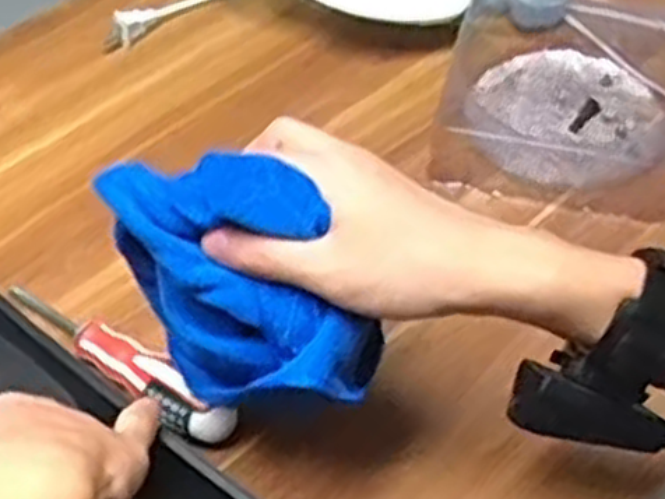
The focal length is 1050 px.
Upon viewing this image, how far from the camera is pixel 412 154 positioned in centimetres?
72.9

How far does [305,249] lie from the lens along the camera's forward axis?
1.458 ft

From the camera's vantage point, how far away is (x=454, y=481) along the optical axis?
0.585 meters

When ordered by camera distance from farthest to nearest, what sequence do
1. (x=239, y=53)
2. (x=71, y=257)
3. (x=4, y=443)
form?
(x=239, y=53) → (x=71, y=257) → (x=4, y=443)

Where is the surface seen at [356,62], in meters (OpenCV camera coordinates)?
(0.019, -0.143, 0.809)

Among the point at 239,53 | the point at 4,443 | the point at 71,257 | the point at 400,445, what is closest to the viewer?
the point at 4,443

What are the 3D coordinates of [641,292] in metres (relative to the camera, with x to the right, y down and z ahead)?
(0.130, 0.018, 0.439)

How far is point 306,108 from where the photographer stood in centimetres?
80.9

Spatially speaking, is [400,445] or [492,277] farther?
[400,445]

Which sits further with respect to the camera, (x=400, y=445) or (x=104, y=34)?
(x=104, y=34)

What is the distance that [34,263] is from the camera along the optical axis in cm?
69.2

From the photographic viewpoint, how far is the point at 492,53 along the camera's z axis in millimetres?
818

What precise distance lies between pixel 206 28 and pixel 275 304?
15.81 inches

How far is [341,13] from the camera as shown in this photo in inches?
31.42

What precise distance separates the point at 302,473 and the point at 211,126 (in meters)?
0.307

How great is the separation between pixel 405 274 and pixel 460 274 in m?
0.023

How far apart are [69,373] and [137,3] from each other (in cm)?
38.4

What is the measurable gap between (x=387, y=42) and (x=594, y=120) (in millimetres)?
166

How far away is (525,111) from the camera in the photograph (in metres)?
0.787

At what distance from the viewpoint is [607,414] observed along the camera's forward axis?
478 mm

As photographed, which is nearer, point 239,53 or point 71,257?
point 71,257

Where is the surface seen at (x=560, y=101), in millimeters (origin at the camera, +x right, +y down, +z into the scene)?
(171, -111, 793)

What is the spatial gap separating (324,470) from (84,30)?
1.437 feet
